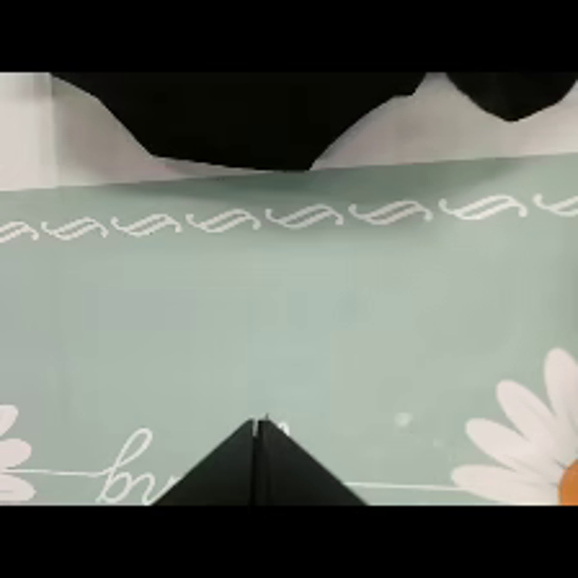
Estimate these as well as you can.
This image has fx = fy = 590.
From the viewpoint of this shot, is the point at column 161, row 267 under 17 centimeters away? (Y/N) N.
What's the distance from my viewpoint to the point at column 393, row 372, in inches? 10 inches.
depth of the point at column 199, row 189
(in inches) 11 inches.
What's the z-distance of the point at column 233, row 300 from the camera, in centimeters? 28 centimeters.
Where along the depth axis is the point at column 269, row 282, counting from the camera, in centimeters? 27 centimeters.
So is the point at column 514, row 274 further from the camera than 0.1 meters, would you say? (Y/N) Y.
